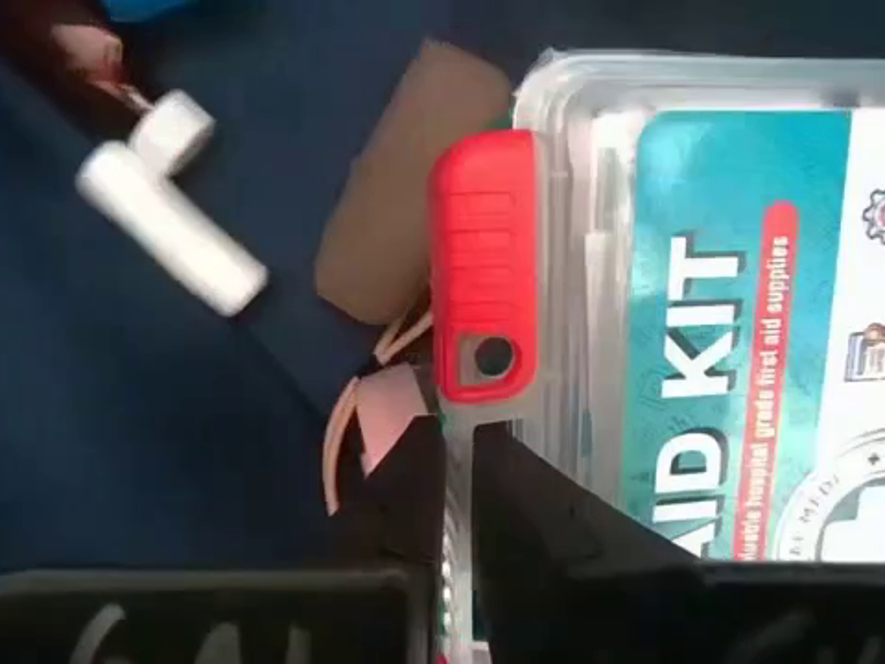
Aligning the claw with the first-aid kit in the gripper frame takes 3.9 cm to the right and 3.7 cm up.
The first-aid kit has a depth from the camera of 9.4 cm.
